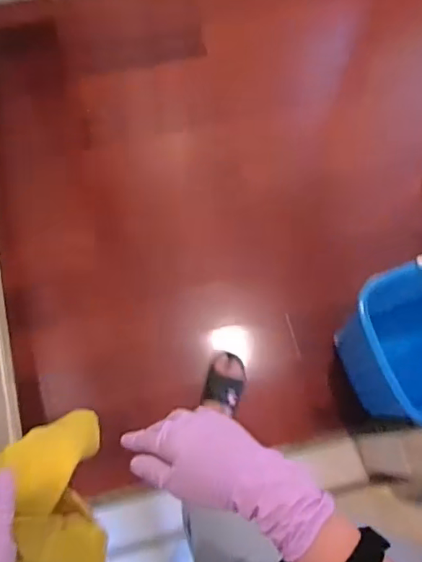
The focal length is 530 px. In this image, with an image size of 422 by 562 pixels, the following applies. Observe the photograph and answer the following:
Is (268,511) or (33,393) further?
(33,393)

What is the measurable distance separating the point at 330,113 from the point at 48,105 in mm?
887

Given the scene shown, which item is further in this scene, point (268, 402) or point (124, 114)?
point (124, 114)

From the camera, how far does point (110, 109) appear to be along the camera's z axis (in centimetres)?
168.7

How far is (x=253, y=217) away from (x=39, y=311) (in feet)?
2.258

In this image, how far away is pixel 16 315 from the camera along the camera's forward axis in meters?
1.438

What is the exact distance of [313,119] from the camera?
1.688 m

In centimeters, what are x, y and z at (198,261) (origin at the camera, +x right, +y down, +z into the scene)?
(-3.7, -5.8, 161.2)

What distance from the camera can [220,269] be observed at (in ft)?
5.295

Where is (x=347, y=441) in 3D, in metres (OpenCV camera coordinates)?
(0.341, 0.402, 1.319)

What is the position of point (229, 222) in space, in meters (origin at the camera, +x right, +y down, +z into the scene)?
(0.058, -0.180, 1.639)

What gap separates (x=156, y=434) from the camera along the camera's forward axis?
472 mm

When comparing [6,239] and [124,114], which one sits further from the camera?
[124,114]

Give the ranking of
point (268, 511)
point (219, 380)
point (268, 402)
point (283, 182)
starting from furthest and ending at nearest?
1. point (283, 182)
2. point (268, 402)
3. point (219, 380)
4. point (268, 511)

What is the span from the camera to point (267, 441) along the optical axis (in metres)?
1.355

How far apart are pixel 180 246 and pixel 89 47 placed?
73.3 cm

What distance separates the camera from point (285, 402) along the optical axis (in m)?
1.377

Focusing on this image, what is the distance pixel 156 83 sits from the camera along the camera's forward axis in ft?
5.721

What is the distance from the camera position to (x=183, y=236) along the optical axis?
161.9 cm

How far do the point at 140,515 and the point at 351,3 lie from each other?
1.877m

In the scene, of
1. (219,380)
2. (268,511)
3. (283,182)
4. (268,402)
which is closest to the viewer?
(268,511)

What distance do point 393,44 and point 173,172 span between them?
88.7 cm

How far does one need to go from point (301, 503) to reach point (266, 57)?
1.699m
